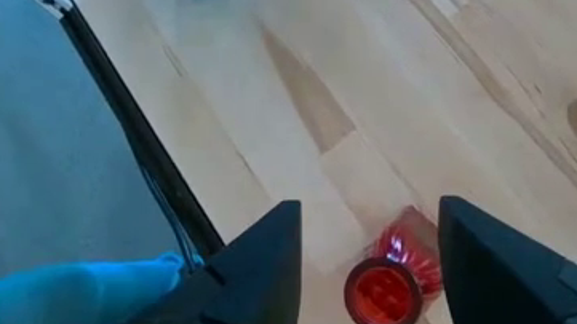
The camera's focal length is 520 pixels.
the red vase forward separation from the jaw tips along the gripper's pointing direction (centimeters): 10.7
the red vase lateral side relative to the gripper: right
